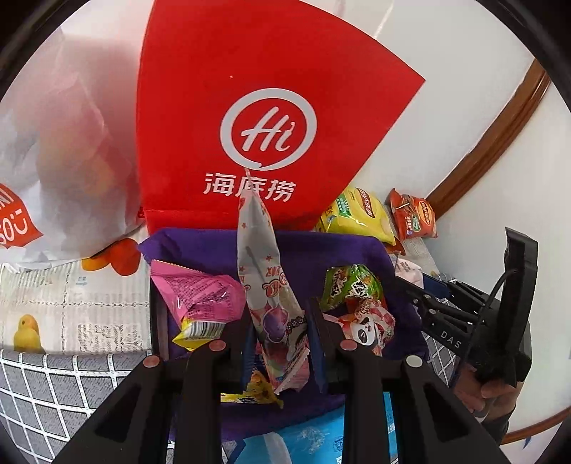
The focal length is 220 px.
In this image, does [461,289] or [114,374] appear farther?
[461,289]

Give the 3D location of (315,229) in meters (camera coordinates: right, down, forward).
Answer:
(0.052, -0.030, 0.339)

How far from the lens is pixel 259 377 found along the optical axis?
13.8cm

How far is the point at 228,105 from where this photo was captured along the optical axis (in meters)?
0.135

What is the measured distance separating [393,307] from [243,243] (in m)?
0.287

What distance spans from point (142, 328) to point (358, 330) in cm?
21.5

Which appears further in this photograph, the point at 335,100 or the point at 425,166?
the point at 425,166

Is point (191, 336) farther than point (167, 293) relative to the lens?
No

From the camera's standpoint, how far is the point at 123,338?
159 millimetres

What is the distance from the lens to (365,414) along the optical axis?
42 millimetres

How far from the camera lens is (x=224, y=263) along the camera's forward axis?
9.73 inches

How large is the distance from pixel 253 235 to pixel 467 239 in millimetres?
654

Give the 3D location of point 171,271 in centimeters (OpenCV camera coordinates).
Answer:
(-9.5, 2.0, 17.1)

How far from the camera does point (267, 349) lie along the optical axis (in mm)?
94

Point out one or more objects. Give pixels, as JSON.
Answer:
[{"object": "plastic bag", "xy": [64, 150]}]

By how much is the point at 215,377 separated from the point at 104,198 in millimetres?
202

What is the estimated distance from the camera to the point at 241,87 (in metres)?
0.124

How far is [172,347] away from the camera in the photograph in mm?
170
